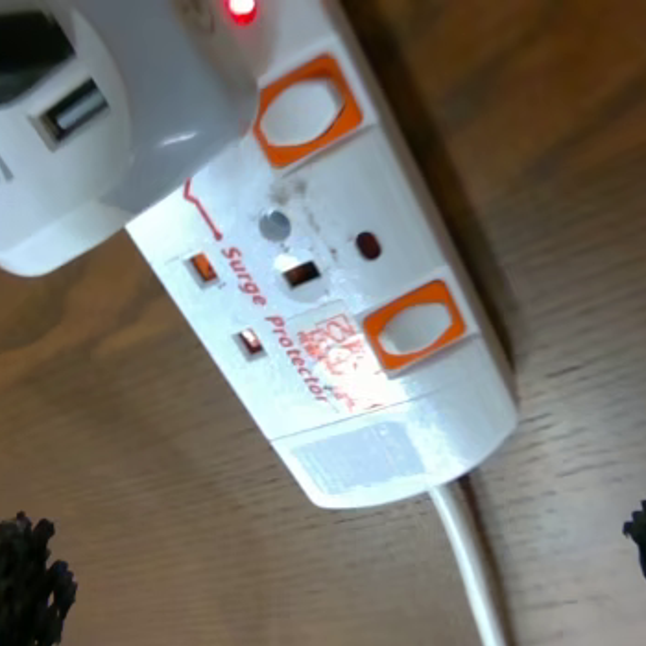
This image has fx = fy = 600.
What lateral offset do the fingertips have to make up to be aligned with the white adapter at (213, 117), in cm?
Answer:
1.8 cm to the left.
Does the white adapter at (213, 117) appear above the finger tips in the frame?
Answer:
Yes.
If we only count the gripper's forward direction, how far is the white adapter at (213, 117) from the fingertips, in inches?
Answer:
1.4 in.
